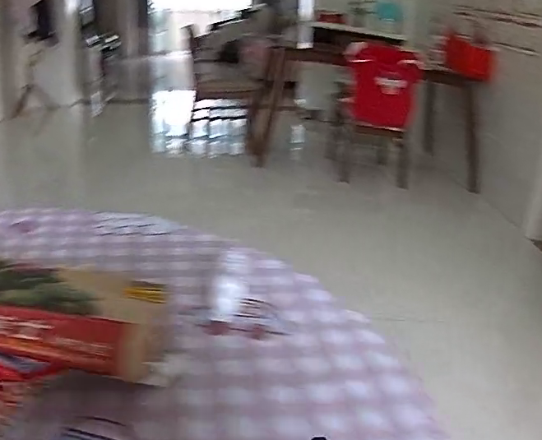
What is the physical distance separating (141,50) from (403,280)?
13.967ft

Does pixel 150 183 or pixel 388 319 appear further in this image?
pixel 150 183

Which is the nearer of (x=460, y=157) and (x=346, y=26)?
(x=460, y=157)

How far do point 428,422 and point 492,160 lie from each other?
3.183 meters

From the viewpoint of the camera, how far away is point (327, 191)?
2829 mm

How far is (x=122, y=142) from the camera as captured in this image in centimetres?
332.4

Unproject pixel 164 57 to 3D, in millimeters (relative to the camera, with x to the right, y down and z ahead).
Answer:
(-1072, -1793, 5278)

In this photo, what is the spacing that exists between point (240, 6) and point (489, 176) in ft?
10.940

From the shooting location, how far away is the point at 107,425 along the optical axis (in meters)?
0.244

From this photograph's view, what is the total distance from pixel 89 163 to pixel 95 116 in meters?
1.250

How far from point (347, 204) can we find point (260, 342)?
2398 mm

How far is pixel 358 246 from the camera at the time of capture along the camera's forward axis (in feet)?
7.336

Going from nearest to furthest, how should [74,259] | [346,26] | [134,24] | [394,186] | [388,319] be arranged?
[74,259], [388,319], [394,186], [346,26], [134,24]

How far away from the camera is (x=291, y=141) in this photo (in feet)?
12.185

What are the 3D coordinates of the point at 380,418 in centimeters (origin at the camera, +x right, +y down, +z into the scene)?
(6.8, 11.1, 27.7)

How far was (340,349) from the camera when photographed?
0.334 meters

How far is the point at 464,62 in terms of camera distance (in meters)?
3.104

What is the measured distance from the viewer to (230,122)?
3.863 metres

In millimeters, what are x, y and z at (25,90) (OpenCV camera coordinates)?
(-2164, -1285, 4196)

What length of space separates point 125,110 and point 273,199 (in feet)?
7.208

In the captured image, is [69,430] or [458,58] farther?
[458,58]

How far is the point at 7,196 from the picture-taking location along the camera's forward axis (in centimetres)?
234.4

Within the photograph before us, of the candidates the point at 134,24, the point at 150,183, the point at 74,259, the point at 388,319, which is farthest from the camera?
the point at 134,24
